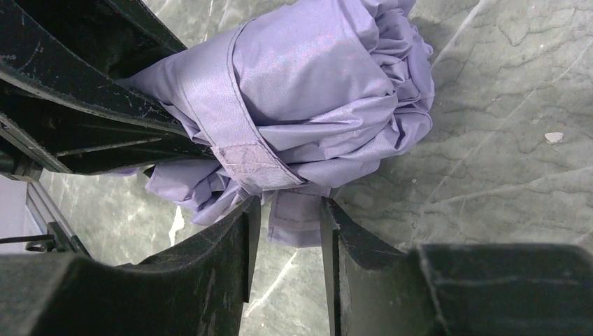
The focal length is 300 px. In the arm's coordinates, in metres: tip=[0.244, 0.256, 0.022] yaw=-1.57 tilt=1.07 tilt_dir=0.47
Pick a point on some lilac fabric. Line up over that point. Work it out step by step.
Lilac fabric: pixel (301, 92)
Going straight down, the gripper lands at: (290, 204)
Offset right in the picture ≈ 0.037 m
Offset up in the picture ≈ 0.041 m
Picture right, in the arm's axes = (cos(yaw), sin(yaw)) = (cos(-1.57), sin(-1.57)) = (0.001, -1.000)
Picture up, in the arm's axes = (-sin(yaw), cos(yaw)) = (1.000, 0.001)
Move = offset right · picture right + offset up · picture up = 0.037 · (0.001, -1.000) + 0.041 · (1.000, 0.001) = (0.041, -0.037) m
Target = tip + move = (0.244, 0.256) + (0.041, -0.037) = (0.285, 0.219) m
Length of the move = √(0.041² + (-0.037)²) = 0.055 m
Lined up to begin with (within 0.02 m)? 0.055 ≥ 0.02, so no
